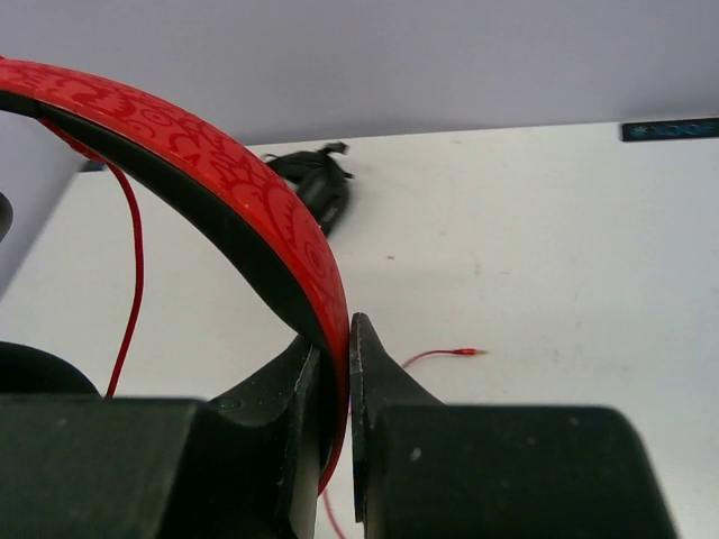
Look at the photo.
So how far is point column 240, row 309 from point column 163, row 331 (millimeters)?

125 mm

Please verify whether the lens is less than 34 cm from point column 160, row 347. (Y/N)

N

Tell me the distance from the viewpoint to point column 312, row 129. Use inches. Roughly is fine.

28 in

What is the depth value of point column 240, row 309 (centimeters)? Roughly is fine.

61 cm

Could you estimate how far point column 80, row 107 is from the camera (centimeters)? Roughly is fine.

9 cm

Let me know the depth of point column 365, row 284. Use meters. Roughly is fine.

0.57 m

